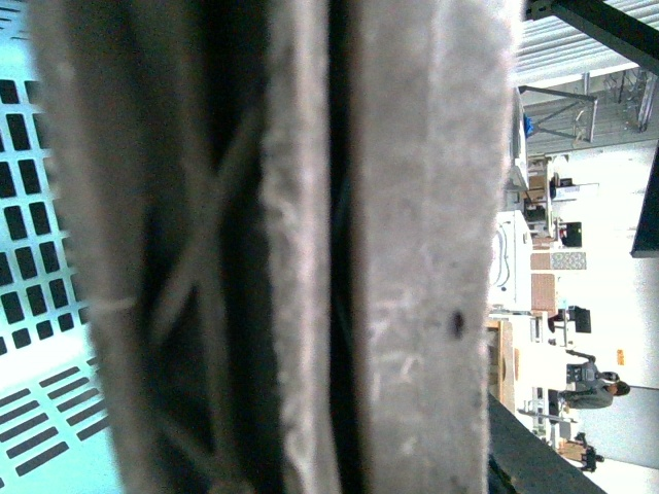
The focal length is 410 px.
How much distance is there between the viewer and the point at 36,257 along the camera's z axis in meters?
0.266

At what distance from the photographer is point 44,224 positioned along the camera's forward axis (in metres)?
0.266

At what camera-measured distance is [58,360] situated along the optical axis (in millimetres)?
280

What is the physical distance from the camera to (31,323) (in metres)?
0.268

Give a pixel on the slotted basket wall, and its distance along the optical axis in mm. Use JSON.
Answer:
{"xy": [30, 257], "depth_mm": 262}

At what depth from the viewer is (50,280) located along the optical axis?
27.4 centimetres

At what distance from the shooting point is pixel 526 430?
3.02 inches

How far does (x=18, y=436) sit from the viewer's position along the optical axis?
9.39 inches

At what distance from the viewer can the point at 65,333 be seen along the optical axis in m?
0.285
